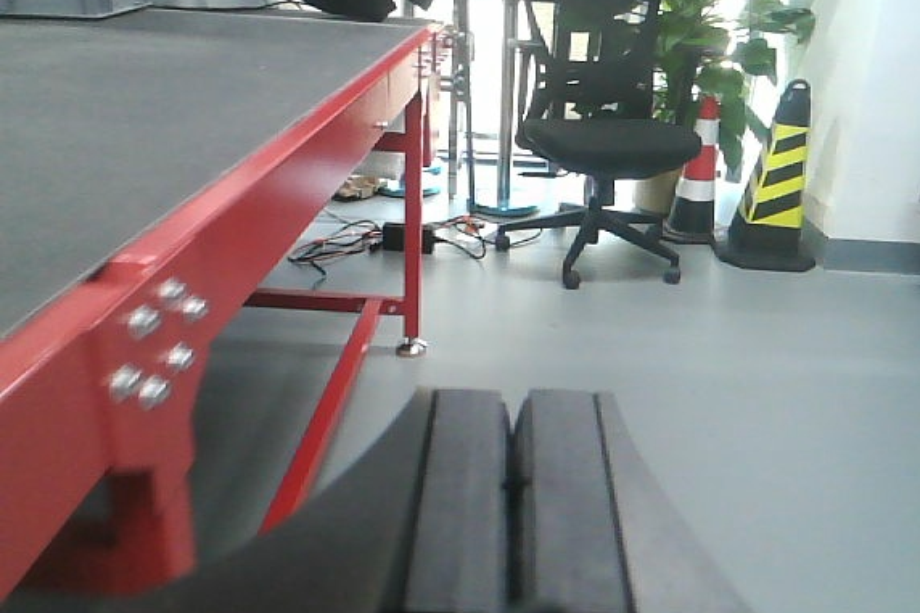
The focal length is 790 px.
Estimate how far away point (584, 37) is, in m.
2.81
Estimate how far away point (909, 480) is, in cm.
163.1
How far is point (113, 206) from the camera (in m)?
0.57
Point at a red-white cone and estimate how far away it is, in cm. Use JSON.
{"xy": [692, 219], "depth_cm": 294.9}
